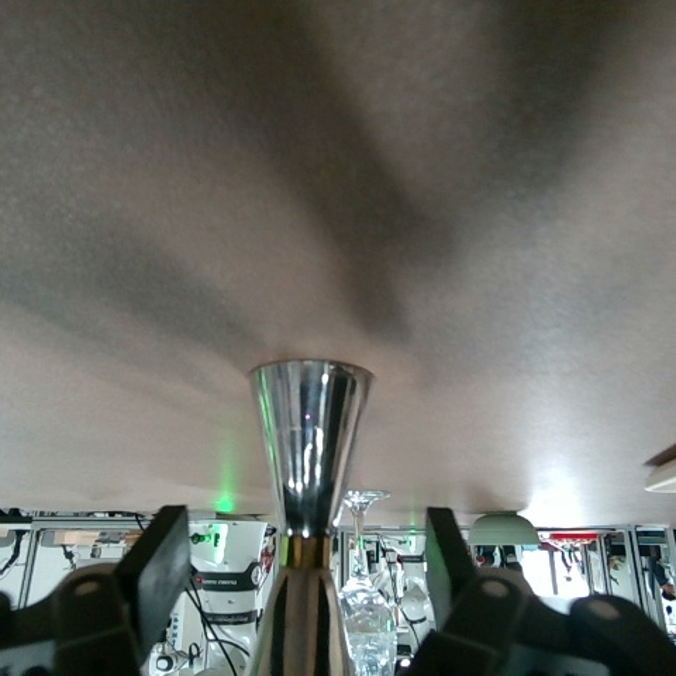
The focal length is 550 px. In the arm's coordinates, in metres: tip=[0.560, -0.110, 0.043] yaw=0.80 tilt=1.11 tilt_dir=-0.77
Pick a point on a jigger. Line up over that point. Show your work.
Jigger: at (311, 400)
Where the gripper would land: (306, 387)
Gap right in the picture ≈ 0.003 m
Gap up in the picture ≈ 0.021 m, after correcting for the viewing angle (in raw pixels, the point is below the landing spot)
Picture right, in the arm's axes = (cos(yaw), sin(yaw)) = (cos(0.80), sin(0.80)) = (0.697, 0.717)
Picture up, in the arm's axes = (-sin(yaw), cos(yaw)) = (-0.717, 0.697)
Move = gap right × picture right + gap up × picture up = 0.003 × (0.697, 0.717) + 0.021 × (-0.717, 0.697) = (-0.013, 0.017) m
Goal = tip + move = (0.560, -0.110) + (-0.013, 0.017) = (0.547, -0.093) m
Distance to move = √((-0.013)² + 0.017²) = 0.021 m
Lined up before the move (within 0.02 m)? 0.021 ≥ 0.02, so no
